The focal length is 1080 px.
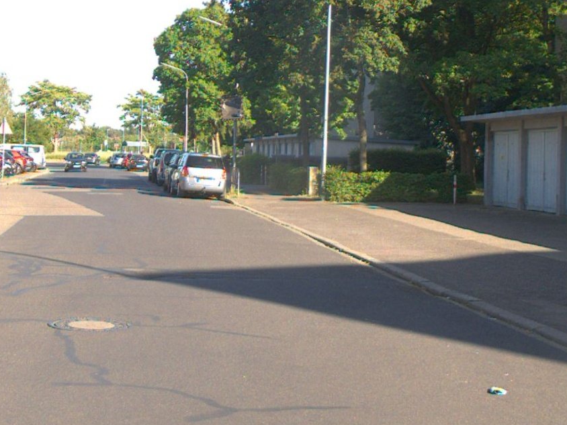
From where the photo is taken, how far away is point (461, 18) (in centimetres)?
4525

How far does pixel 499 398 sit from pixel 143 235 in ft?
44.4

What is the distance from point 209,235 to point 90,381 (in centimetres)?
1419

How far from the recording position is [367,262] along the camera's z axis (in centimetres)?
1763

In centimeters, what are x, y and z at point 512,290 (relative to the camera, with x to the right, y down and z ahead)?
(284, 92, 1403)

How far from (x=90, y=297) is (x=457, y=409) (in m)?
5.24

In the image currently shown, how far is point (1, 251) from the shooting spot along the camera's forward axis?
16.8 metres

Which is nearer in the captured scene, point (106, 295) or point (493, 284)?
point (106, 295)

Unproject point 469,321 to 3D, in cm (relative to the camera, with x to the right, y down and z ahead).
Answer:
(184, 103, 1120)

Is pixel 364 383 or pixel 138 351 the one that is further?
pixel 138 351

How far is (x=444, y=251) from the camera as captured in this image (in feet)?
64.8

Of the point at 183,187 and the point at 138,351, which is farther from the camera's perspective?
the point at 183,187

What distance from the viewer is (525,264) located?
1703cm

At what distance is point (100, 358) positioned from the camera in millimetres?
8081

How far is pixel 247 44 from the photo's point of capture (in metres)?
39.4

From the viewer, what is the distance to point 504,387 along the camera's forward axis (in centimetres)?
776

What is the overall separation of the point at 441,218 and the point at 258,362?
20469 millimetres

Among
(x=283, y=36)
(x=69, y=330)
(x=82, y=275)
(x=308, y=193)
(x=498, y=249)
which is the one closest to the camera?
(x=69, y=330)

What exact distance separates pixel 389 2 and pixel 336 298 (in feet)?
84.5

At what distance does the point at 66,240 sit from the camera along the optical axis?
1900cm

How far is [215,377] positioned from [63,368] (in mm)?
1084

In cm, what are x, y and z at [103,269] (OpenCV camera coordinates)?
(-246, 75, 1469)

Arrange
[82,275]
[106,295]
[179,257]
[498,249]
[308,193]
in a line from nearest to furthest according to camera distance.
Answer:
[106,295]
[82,275]
[179,257]
[498,249]
[308,193]
